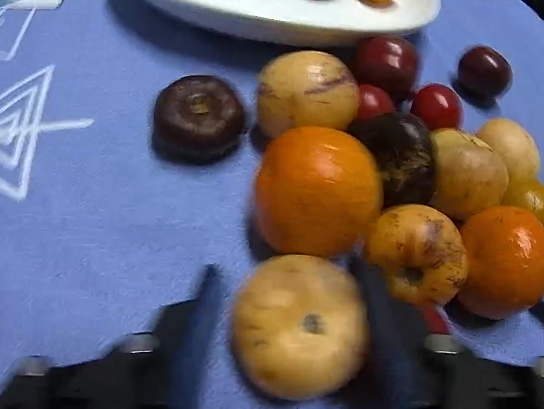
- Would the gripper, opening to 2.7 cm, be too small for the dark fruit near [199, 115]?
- Yes.
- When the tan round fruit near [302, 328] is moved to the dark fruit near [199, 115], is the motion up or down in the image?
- Up.
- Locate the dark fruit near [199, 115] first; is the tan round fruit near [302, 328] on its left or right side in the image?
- Right.
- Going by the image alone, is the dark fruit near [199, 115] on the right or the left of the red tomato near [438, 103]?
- Left.
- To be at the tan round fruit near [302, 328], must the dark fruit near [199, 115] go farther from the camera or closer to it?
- Closer.
